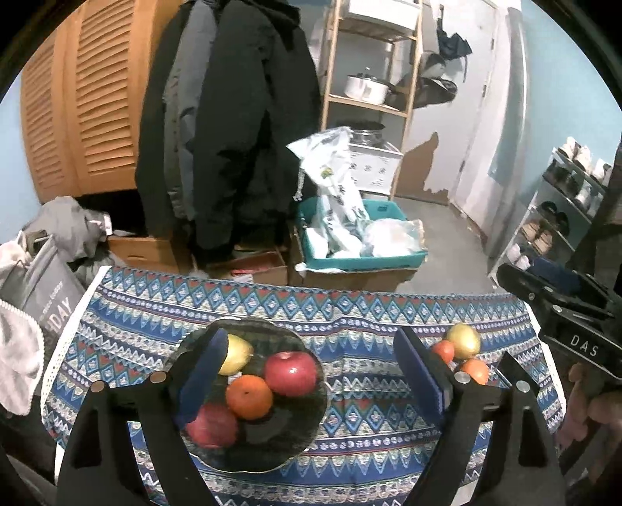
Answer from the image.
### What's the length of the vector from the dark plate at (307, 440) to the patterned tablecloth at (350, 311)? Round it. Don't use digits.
Twenty-three centimetres

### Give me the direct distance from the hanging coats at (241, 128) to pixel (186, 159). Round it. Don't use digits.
Fifteen centimetres

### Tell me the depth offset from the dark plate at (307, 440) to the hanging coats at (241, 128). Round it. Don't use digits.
Twenty-one centimetres

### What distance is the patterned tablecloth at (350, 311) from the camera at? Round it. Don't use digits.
Forty-one centimetres

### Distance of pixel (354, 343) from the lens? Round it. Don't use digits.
Thirty-seven centimetres

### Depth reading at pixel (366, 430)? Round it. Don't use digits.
Twenty-seven centimetres

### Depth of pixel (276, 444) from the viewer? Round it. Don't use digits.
Twenty-seven centimetres

